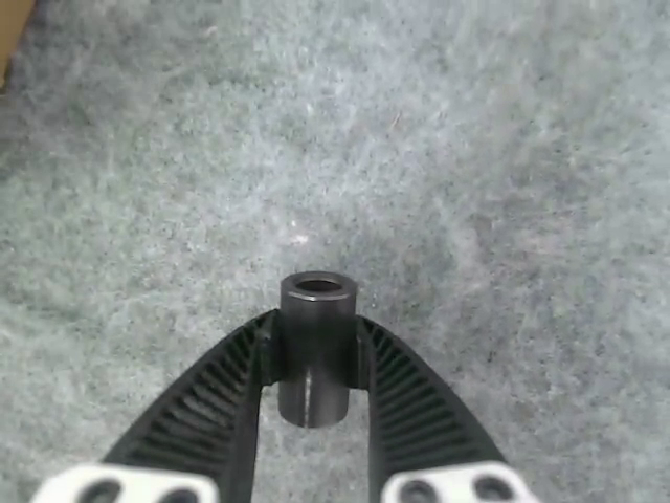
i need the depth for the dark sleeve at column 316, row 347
0.115 m.
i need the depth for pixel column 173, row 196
0.143 m.
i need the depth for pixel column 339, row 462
0.139 m.
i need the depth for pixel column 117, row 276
0.141 m.
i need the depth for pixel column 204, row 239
0.143 m.
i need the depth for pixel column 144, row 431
0.084 m.
